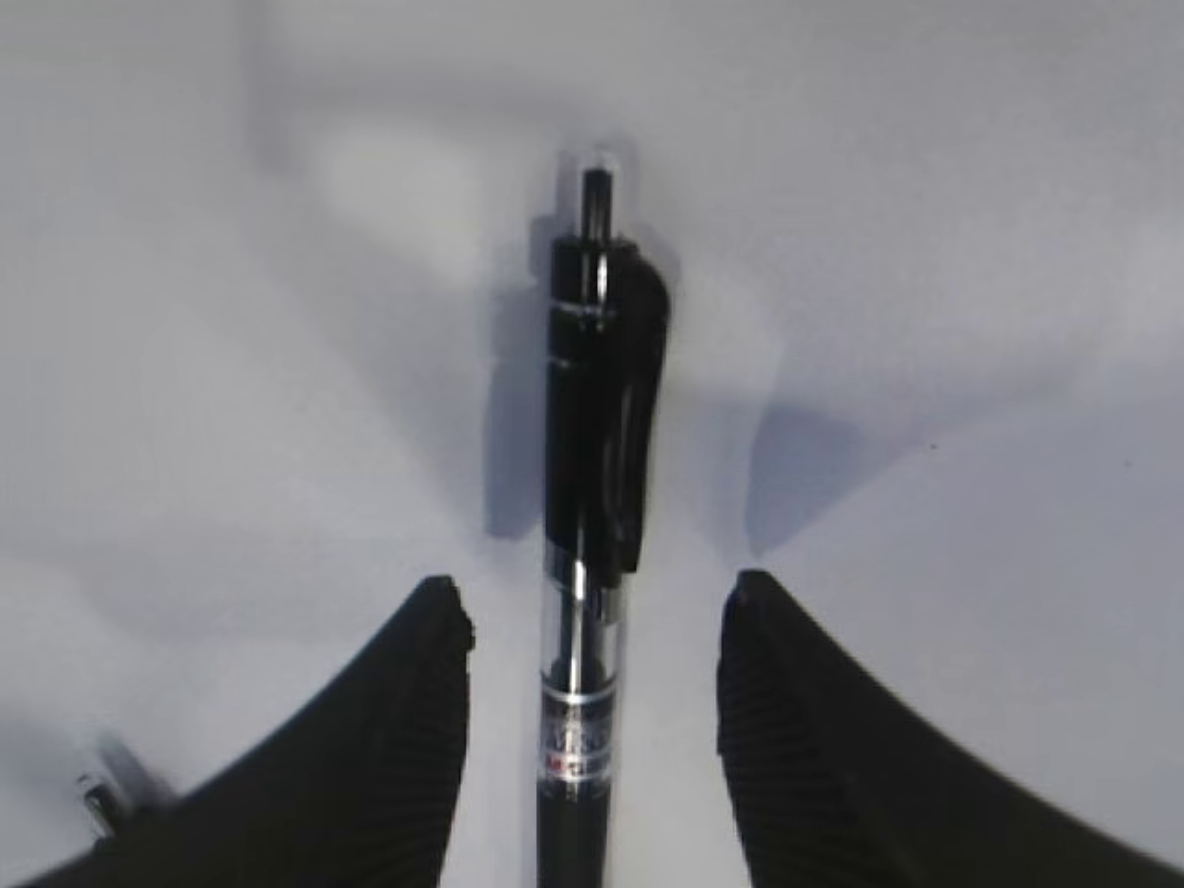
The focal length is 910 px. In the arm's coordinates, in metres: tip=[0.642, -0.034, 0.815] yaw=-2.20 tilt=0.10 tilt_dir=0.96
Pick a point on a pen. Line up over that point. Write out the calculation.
Pen: pixel (596, 426)
Spot straight below the gripper: (591, 565)
Gap right in the picture ≈ 0.001 m
Gap up in the picture ≈ 0.021 m
Picture right, in the arm's axes = (cos(yaw), sin(yaw)) = (cos(-2.20), sin(-2.20)) = (-0.589, -0.808)
Picture up, in the arm's axes = (-sin(yaw), cos(yaw)) = (0.808, -0.589)
Move = gap right * picture right + gap up * picture up = 0.001 * (-0.589, -0.808) + 0.021 * (0.808, -0.589) = (0.016, -0.013) m
New position = tip + move = (0.642, -0.034) + (0.016, -0.013) = (0.658, -0.047) m
Distance to move = sqrt(0.016^2 + (-0.013)^2) = 0.021 m
Lined up already (within 0.02 m)? 0.021 >= 0.02, so no
